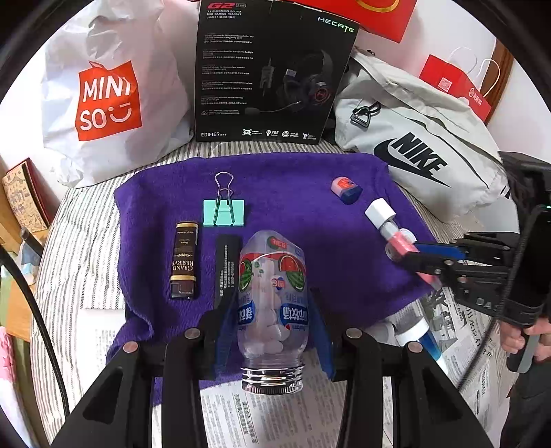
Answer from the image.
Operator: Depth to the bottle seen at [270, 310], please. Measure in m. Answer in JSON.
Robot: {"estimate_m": 0.090}
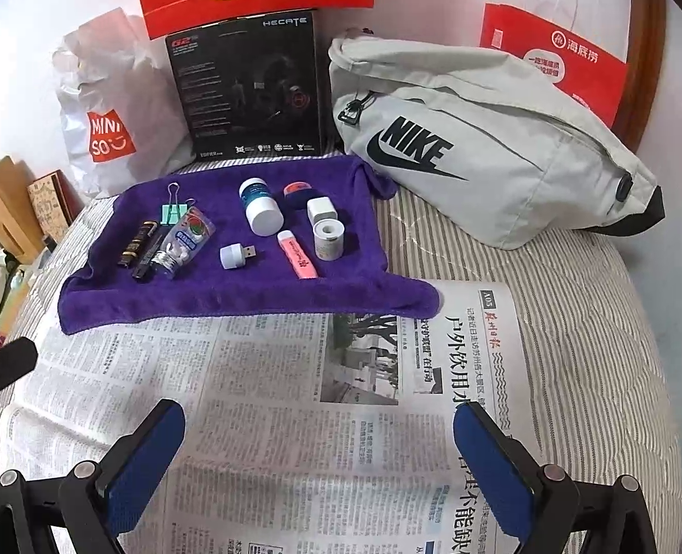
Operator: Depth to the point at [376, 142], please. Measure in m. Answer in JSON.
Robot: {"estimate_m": 0.378}
